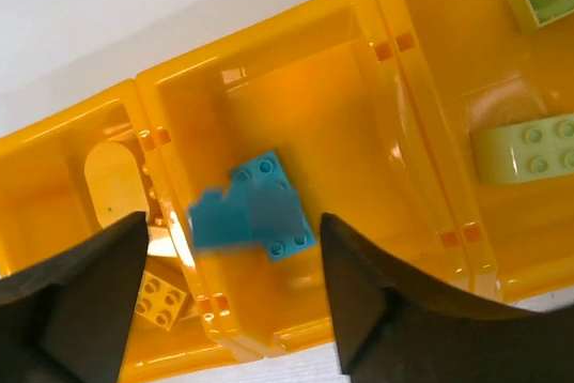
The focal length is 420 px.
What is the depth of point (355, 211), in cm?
26.3
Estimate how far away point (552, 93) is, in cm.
23.4
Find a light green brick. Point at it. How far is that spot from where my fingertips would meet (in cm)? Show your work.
Where the fingertips would meet: at (232, 223), depth ≈ 14.9 cm
Light green brick: at (537, 150), depth ≈ 22.3 cm
Ahead = object depth − fingertip depth = 22.3 − 14.9 = 7.4 cm
Right of the fingertips ≈ 16.1 cm
Down from the fingertips ≈ -2.9 cm
Total distance = √(ahead² + right² + down²) = √(7.4² + 16.1² + (-2.9)²) = 18.0 cm
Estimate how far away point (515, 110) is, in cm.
23.9
